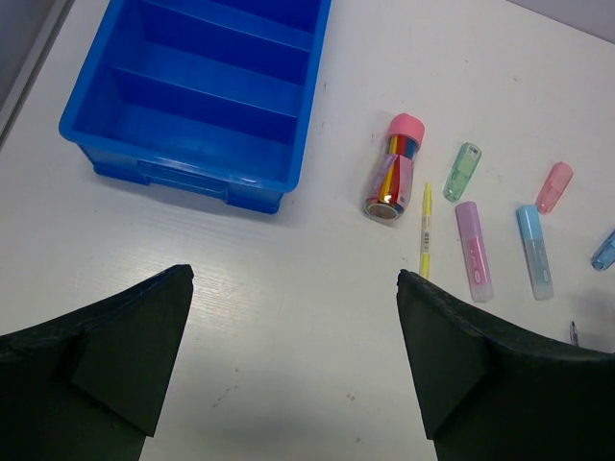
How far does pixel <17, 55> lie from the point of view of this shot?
about 39.3cm
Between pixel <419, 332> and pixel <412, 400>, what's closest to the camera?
pixel <419, 332>
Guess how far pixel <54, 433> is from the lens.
about 7.2cm
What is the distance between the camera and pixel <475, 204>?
about 45.1cm
